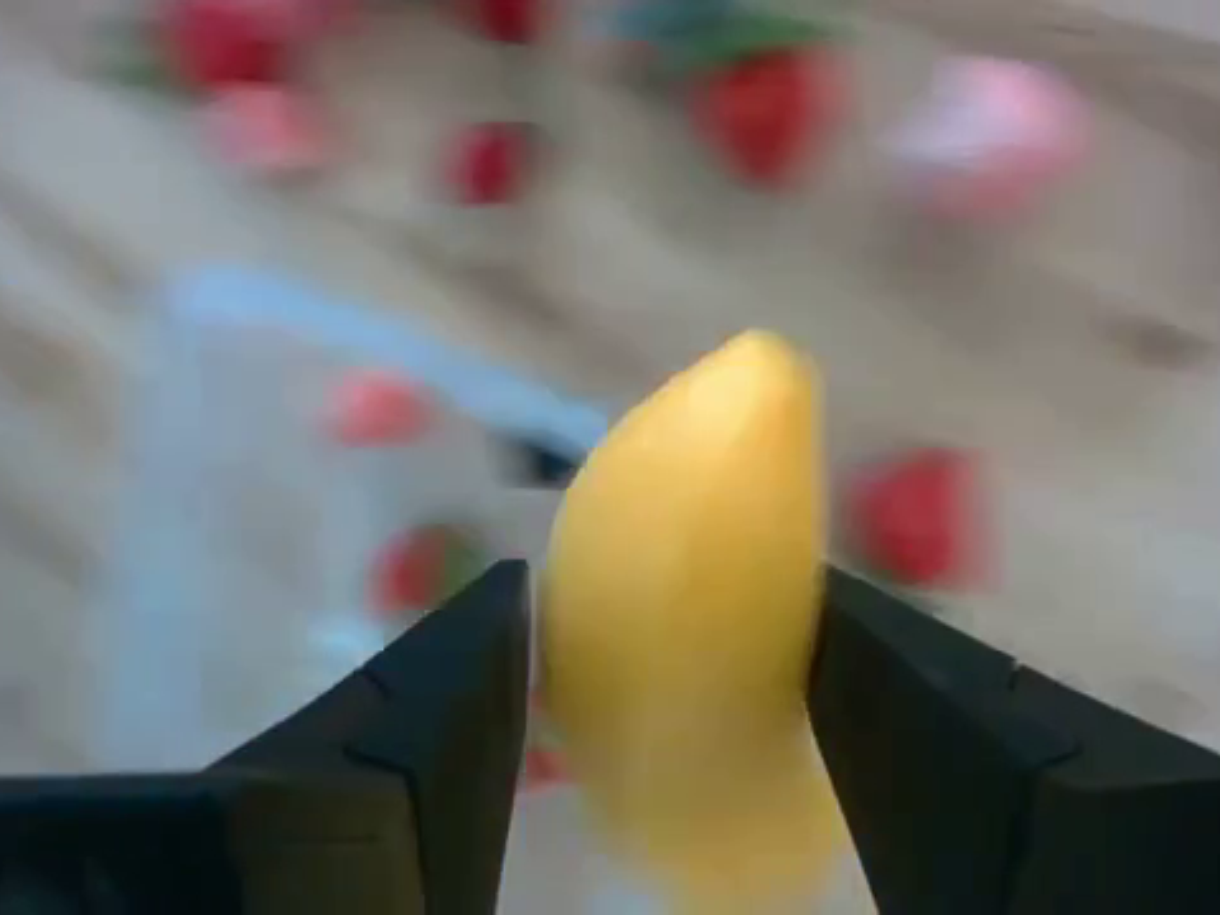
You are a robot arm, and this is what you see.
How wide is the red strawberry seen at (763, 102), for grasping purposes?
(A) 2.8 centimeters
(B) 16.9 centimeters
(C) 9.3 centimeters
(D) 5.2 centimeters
A
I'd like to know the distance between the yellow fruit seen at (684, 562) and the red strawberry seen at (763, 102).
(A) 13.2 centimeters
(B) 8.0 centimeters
A
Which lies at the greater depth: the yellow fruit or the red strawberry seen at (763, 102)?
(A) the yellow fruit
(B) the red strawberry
B
